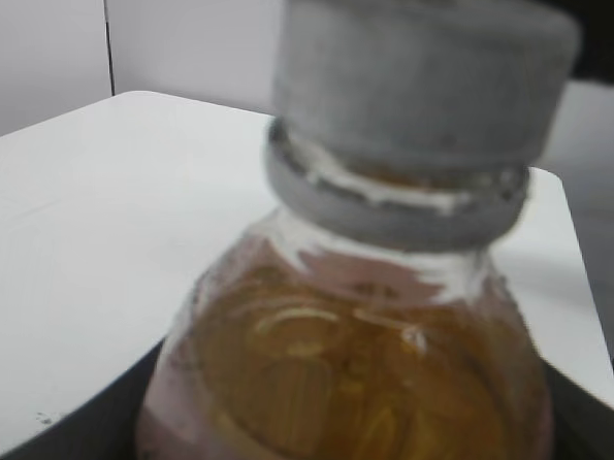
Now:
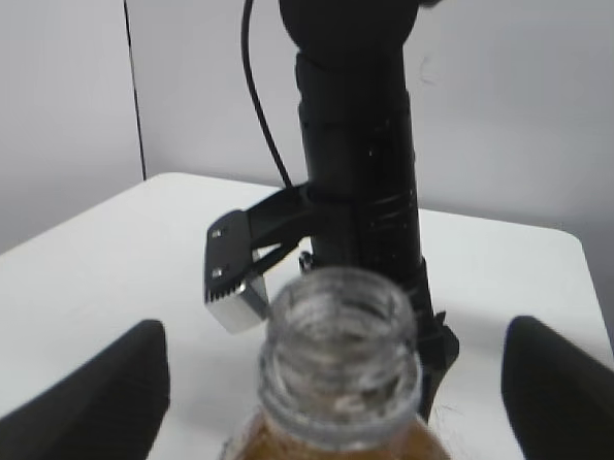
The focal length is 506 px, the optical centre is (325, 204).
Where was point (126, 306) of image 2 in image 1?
[91, 216]
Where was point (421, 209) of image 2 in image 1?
hidden
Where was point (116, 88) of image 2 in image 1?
out of view
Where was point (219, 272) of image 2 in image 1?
moved
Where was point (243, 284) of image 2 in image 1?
moved
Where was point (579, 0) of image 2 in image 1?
out of view
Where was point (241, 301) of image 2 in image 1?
moved
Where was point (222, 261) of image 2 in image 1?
moved
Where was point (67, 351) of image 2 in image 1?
[25, 254]
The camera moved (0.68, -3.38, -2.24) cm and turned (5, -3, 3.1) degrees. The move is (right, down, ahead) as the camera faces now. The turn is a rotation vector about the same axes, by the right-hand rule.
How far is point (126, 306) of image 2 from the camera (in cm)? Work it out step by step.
In image 1: (91, 216)
Lens distortion: small
With the camera's turn undone = (91, 216) rotated by (-5, 3, -3.1) degrees = (123, 271)
Disparity in y = 271 - 306 = -35 px
Pixels from centre = 271 - 204 = 67 px
Depth = (focal length × move down - pixels from centre × move ahead) / disparity = (506 × (-3.38) - 67 × (-2.24)) / (-35) = (-1710.28 - (-150.08)) / (-35) = -1560.2 / (-35) = 44.6 cm
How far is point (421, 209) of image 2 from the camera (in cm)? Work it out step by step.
In image 1: hidden, so can't triangulate
Estimated depth ≈ 66.2 cm
